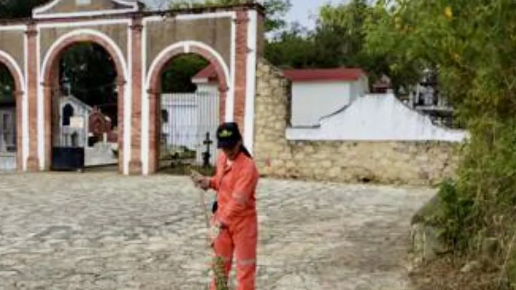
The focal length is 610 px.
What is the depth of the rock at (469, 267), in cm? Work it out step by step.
Endpoints: (461, 271), (478, 261)
Actual span ≈ 17.1 cm
Span in pixels = sqrt((478 - 461)^2 + (271 - 261)^2) = 20 px
Distance = focal length * actual span / span in pixels = 610 * 17.1 / 20 = 521.5 cm
